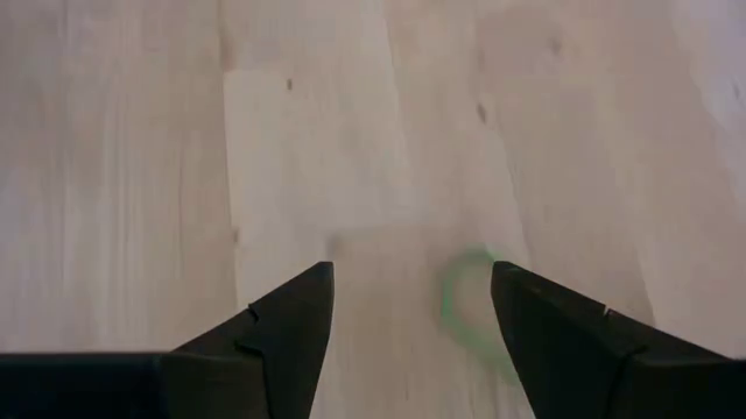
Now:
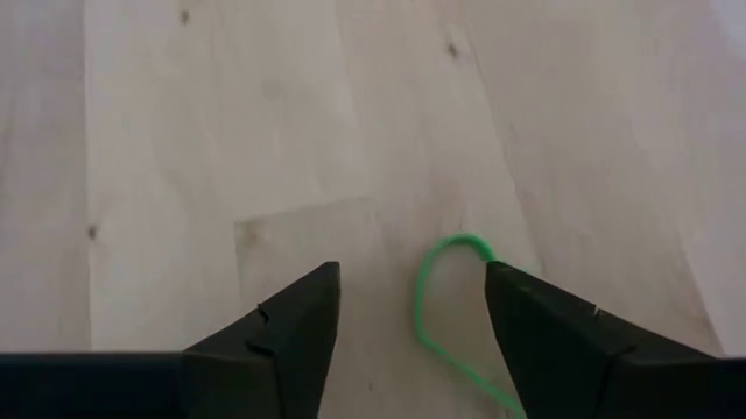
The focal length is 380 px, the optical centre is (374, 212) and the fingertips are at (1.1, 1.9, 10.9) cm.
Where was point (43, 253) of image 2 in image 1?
[206, 249]
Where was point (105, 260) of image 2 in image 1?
[245, 258]
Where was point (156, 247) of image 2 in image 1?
[275, 249]
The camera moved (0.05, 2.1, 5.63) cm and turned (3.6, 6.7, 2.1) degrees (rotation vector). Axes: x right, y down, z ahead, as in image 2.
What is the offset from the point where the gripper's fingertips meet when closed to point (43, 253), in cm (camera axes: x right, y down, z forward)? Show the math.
In image 1: (206, 249)
Lens distortion: small
With the camera's turn undone = (206, 249) rotated by (-3.6, -6.7, -2.1) degrees = (150, 284)
Disparity in x = 150 − 43 = 107 px
Pixels from centre = 150 − 374 = -224 px
Depth = (focal length × move right − pixels from centre × move ahead) / disparity = (380 × 0.05 − (-224) × 5.63) / 107 = (19 − (-1261.12)) / 107 = 1280.12 / 107 = 12.0 cm
Right of the camera = (x − centre x) × depth / focal length = (43 − 374) × 12.0 / 380 = -10.5 cm
Down from the camera = (y − centre y) × depth / focal length = (253 − 212) × 12.0 / 380 = 1.3 cm
From the fingertips = (right, down, depth) − fingertips = (-10.5, 1.3, 12.0) − (1.1, 1.9, 10.9) = (-11.6, -0.6, 1.1) cm
Would the fingertips close on that exact spot? no
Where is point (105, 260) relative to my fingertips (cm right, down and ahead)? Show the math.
In image 1: (245, 258)
Lens distortion: small
With the camera's turn undone = (245, 258) rotated by (-3.6, -6.7, -2.1) degrees = (194, 291)
Disparity in x = 194 − 105 = 89 px
Pixels from centre = 194 − 374 = -180 px
Depth = (focal length × move right − pixels from centre × move ahead) / disparity = (380 × 0.05 − (-180) × 5.63) / 89 = (19 − (-1013.4)) / 89 = 1032.4 / 89 = 11.6 cm
Right of the camera = (x − centre x) × depth / focal length = (105 − 374) × 11.6 / 380 = -8.2 cm
Down from the camera = (y − centre y) × depth / focal length = (260 − 212) × 11.6 / 380 = 1.5 cm
From the fingertips = (right, down, depth) − fingertips = (-8.2, 1.5, 11.6) − (1.1, 1.9, 10.9) = (-9.3, -0.4, 0.7) cm
Would the fingertips close on that exact spot? no
